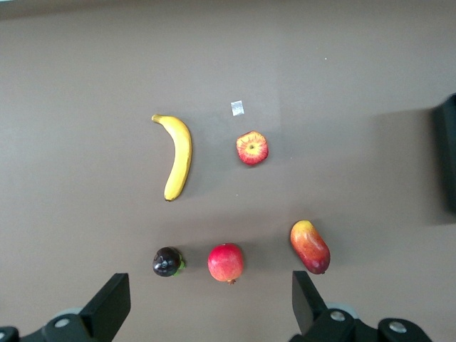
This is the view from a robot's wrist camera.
**Question:** Once the image is turned upside down by a half-turn rotation, is the banana near (173, 125) on the left or right of the apple near (251, 144)?
**Answer:** right

**Question:** A curtain drawn across the picture starting from the left side would cover which first, the apple near (251, 144) or the banana near (173, 125)?
**Answer:** the banana

